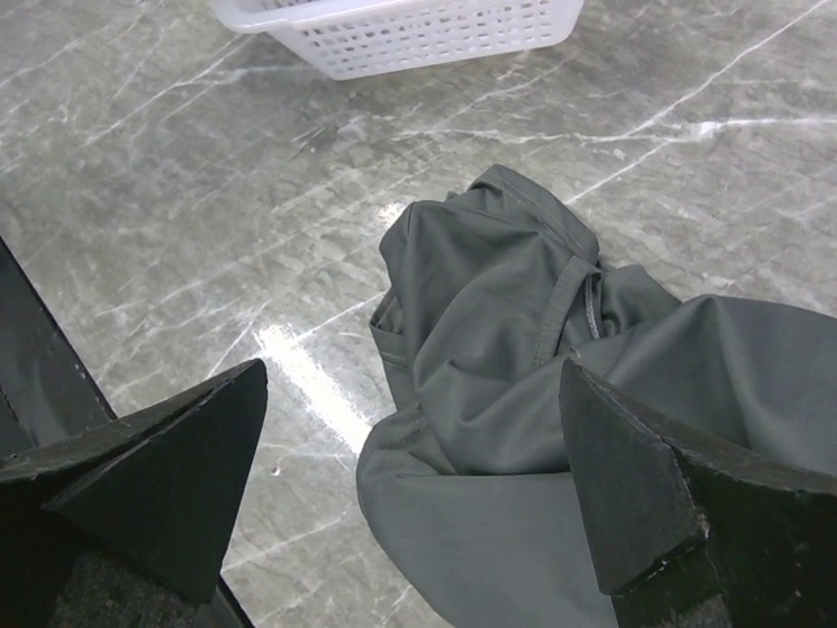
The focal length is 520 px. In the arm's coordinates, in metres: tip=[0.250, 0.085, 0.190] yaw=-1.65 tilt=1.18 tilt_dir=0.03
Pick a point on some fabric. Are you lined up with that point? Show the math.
Fabric: at (504, 293)
Going straight down, the gripper lands at: (482, 415)
Error right in the picture ≈ 0.010 m
Error up in the picture ≈ 0.073 m
Picture right, in the arm's axes = (cos(yaw), sin(yaw)) = (cos(-1.65), sin(-1.65)) = (-0.079, -0.997)
Picture up, in the arm's axes = (-sin(yaw), cos(yaw)) = (0.997, -0.079)
Move = error right × picture right + error up × picture up = 0.010 × (-0.079, -0.997) + 0.073 × (0.997, -0.079) = (0.072, -0.016) m
Target = tip + move = (0.250, 0.085) + (0.072, -0.016) = (0.322, 0.069) m
Length of the move = √(0.072² + (-0.016)²) = 0.074 m
Lined up (within 0.02 m)? 0.074 ≥ 0.02, so no
